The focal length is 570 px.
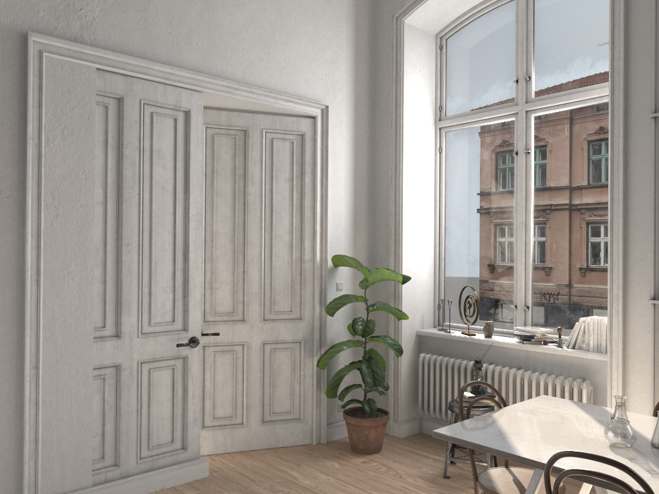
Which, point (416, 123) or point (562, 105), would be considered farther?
point (416, 123)

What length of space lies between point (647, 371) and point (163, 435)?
10.7 feet

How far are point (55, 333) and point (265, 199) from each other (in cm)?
196

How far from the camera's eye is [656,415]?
314 centimetres

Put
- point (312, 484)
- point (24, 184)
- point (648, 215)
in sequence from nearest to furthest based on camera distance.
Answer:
1. point (24, 184)
2. point (648, 215)
3. point (312, 484)

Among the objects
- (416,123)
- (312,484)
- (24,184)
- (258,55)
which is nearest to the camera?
(24,184)

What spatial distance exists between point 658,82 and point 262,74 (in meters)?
2.78

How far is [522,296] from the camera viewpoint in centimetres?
474

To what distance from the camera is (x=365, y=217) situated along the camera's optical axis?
531cm

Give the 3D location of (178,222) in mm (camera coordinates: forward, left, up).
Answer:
(4088, 1081, 208)

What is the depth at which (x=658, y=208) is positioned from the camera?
357 centimetres

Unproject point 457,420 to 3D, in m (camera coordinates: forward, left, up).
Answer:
(4.78, -1.08, -1.42)

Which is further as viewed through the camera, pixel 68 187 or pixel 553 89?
pixel 553 89

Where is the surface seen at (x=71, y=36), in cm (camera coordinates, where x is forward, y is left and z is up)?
(356, 161, 134)

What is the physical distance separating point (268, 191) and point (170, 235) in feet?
3.43

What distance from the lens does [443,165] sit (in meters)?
5.39

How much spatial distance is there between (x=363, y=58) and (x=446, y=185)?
4.63 feet

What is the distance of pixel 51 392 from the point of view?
3.48 meters

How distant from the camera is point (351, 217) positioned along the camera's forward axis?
17.0 feet

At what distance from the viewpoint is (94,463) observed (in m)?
3.69

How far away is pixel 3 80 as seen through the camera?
3.30 metres

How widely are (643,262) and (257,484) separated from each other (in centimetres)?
299

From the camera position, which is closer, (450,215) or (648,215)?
(648,215)
